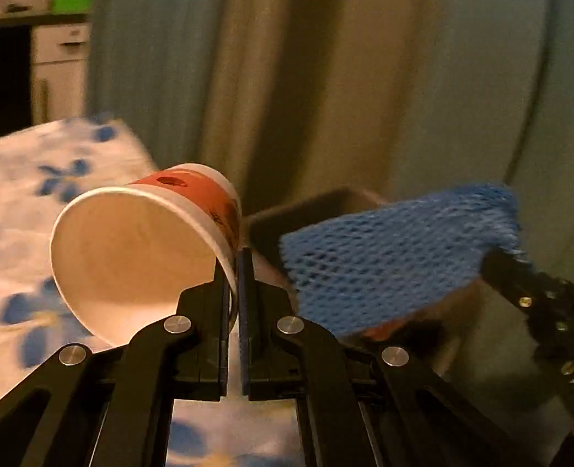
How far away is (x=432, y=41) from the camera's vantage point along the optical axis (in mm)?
330

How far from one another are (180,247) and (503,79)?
0.359m

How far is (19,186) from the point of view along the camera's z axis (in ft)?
1.069

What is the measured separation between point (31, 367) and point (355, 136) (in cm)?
43.5

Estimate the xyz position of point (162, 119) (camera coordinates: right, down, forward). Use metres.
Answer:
(-0.248, -0.226, 0.613)

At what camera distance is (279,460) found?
0.197 meters

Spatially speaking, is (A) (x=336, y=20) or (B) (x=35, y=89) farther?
(B) (x=35, y=89)

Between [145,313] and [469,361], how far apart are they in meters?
0.408

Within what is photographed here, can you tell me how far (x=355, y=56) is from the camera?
0.371 m

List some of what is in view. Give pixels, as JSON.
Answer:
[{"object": "dark bin", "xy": [326, 212]}]

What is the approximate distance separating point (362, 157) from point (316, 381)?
40.4cm

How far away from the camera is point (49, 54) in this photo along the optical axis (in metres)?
0.877

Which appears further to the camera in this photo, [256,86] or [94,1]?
[94,1]

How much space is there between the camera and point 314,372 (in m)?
0.072

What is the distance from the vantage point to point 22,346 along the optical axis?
192 millimetres

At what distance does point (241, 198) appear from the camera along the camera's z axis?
49.7cm

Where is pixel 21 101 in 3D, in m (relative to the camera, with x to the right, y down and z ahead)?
(-1.050, -0.493, 0.954)
